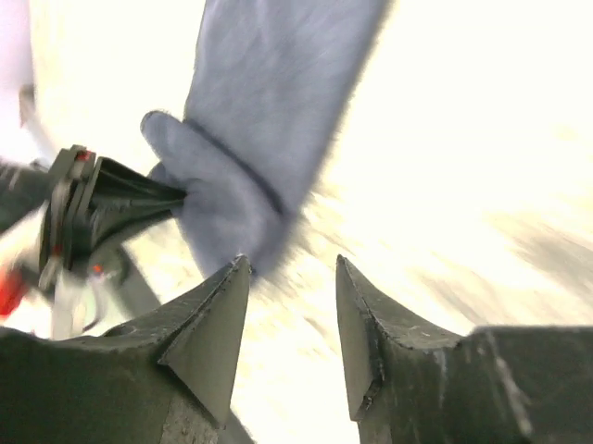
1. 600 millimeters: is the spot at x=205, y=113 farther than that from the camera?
No
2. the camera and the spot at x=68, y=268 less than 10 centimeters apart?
No
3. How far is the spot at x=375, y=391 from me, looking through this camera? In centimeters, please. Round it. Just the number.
7
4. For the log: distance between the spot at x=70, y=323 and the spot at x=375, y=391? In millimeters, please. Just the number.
199
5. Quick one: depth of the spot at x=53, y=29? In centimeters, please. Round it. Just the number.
46
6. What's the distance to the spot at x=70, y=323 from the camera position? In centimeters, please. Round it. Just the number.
20
